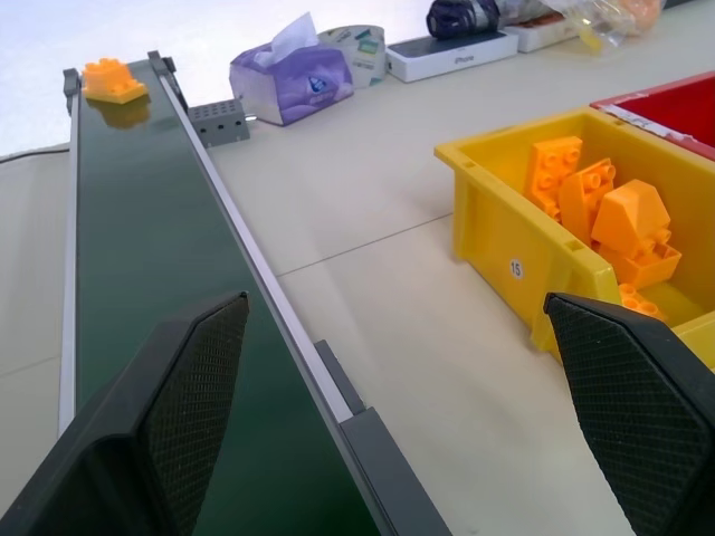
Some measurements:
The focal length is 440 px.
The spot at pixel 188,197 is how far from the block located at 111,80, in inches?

11.6 in

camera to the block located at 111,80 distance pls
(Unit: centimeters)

47.7 cm

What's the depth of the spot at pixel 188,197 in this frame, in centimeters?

28.5 cm

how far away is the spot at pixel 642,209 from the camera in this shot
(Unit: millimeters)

253 mm

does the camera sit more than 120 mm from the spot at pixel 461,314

yep

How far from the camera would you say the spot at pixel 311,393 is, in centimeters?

16.1 cm

